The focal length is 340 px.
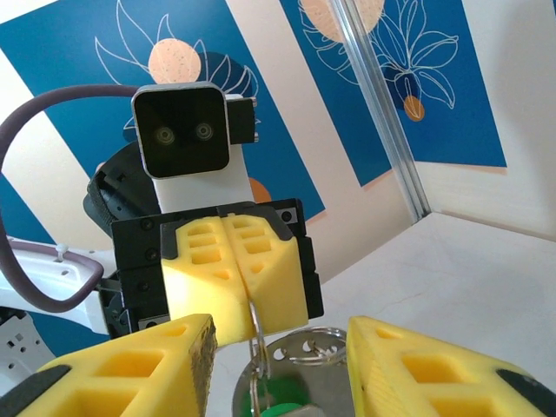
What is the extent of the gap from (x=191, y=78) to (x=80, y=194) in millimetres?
322

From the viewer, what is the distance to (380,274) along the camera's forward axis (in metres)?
0.718

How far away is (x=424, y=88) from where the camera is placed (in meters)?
0.688

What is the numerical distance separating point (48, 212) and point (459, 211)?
882 millimetres

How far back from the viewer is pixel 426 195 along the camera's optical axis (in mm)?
874

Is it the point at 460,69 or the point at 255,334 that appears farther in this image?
the point at 460,69

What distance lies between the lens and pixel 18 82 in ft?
2.014

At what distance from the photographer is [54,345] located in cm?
70.9

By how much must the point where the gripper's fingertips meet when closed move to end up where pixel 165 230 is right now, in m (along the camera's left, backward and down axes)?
(0.049, -0.052, -0.024)

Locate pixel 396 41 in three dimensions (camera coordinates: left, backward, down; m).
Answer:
(-0.244, -0.687, -0.339)

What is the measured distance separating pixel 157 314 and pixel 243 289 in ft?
0.289

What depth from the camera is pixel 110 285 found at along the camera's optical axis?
277mm

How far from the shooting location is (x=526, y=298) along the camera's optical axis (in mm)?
503

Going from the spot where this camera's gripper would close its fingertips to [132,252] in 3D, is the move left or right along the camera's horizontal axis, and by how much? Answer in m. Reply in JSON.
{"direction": "left", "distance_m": 0.070}

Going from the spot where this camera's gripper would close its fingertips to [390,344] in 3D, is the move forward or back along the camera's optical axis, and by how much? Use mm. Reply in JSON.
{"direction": "back", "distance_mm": 21}

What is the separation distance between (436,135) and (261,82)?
392mm

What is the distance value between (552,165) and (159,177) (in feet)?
2.012

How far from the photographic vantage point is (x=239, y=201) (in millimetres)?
184

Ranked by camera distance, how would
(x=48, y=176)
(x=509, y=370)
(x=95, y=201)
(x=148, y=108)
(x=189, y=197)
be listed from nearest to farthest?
(x=509, y=370) < (x=148, y=108) < (x=189, y=197) < (x=95, y=201) < (x=48, y=176)

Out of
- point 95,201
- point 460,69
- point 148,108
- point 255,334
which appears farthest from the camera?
point 460,69

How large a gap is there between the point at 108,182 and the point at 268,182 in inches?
22.16

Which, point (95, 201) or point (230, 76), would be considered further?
point (230, 76)

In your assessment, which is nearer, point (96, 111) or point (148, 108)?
point (148, 108)

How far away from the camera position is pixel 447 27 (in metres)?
0.568

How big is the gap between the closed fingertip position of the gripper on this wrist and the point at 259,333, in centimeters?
0.8

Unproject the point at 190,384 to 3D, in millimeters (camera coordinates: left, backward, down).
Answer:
(18, -72, 37)

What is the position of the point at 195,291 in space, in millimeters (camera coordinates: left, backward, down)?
(25, -106, 26)
